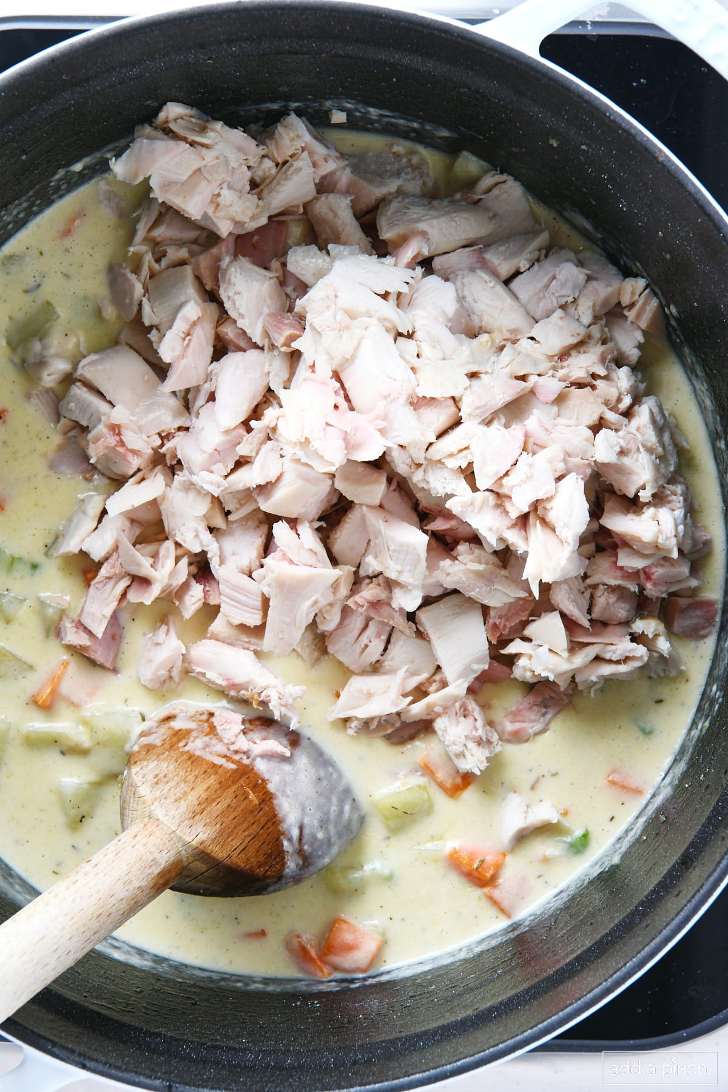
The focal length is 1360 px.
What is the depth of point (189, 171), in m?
0.42
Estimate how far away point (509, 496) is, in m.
0.41
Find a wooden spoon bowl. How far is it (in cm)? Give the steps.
Position in the image: (237, 798)
Opposite edges: (130, 754), (346, 844)
Apparent span = sqrt((346 - 130)**2 + (844 - 754)**2) = 234 px
Real span ~ 7.2 cm
Distance from the camera = focal length * real span / apparent span = 1360 * 7.2 / 234 = 41.8 cm
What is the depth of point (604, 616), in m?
0.43
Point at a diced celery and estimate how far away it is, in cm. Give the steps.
Position in the image: (356, 876)
Opposite edges: (324, 880), (392, 870)
Apparent span = sqrt((392 - 324)**2 + (880 - 870)**2) = 69 px
Real span ~ 2.2 cm
Distance from the camera = focal length * real span / apparent span = 1360 * 2.2 / 69 = 43.4 cm
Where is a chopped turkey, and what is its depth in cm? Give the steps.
Position in the image: (369, 441)
Opposite edges: (129, 261), (674, 665)
Apparent span = sqrt((674 - 129)**2 + (665 - 261)**2) = 678 px
Real span ~ 21.6 cm
Distance from the camera = focal length * real span / apparent span = 1360 * 21.6 / 678 = 43.3 cm
